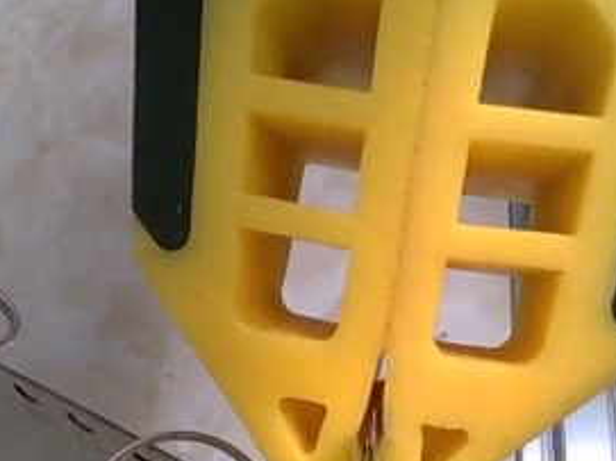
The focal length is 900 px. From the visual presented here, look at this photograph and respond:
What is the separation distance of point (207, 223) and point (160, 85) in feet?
0.044

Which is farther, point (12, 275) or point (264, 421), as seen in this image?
point (12, 275)

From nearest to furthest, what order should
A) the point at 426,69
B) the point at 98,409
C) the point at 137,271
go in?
1. the point at 426,69
2. the point at 98,409
3. the point at 137,271

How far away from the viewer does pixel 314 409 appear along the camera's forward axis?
0.306 feet

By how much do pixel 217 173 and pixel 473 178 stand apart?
1.01 inches

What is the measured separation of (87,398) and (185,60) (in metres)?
0.352

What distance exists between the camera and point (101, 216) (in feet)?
1.547

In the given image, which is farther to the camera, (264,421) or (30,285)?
(30,285)

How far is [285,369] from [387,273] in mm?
15

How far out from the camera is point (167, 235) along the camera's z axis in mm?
86

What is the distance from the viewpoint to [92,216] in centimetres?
47.2

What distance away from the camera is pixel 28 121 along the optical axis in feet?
1.700

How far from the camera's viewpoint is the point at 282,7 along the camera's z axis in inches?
3.23

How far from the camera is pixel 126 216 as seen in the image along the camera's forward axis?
0.470 m

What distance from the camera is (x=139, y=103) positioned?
0.083m

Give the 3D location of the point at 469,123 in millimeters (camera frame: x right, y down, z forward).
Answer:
(14, -9, 78)

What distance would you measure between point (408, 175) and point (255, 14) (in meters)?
0.019

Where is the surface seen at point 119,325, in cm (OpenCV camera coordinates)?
(-9.1, 4.6, 43.1)

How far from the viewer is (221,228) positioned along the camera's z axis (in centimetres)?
8.5

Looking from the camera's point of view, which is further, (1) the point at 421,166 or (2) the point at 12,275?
(2) the point at 12,275

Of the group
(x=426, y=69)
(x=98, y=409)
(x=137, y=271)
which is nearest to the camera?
(x=426, y=69)

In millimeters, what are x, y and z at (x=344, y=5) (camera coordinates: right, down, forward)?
(3, -21, 85)
